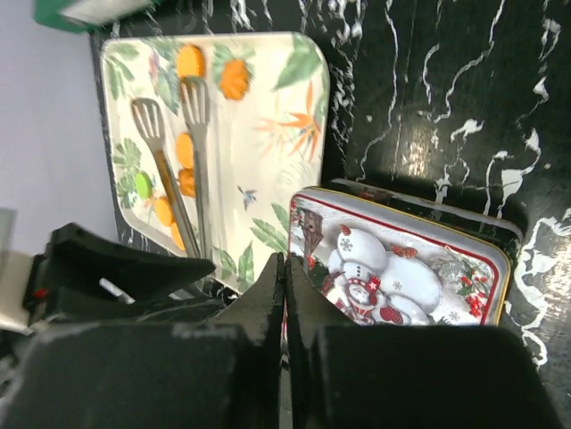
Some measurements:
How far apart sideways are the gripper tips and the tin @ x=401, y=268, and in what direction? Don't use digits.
Right: eight centimetres

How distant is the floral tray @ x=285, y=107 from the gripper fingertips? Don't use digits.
Twenty-four centimetres

